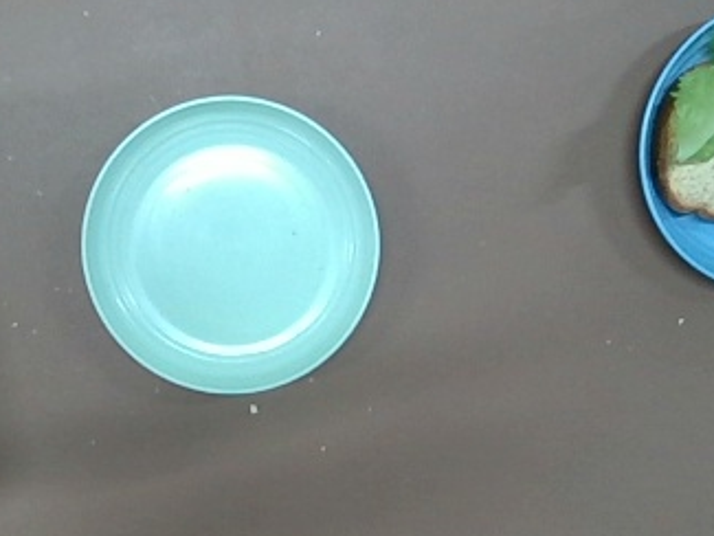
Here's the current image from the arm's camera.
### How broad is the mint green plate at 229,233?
About 198 millimetres.

